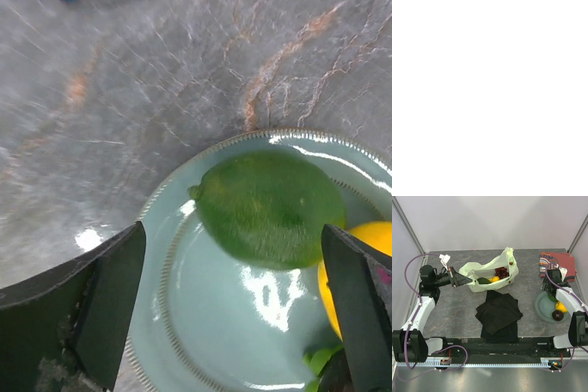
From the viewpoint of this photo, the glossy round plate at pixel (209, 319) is 23.1 cm away.
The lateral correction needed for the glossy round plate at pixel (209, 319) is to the left.
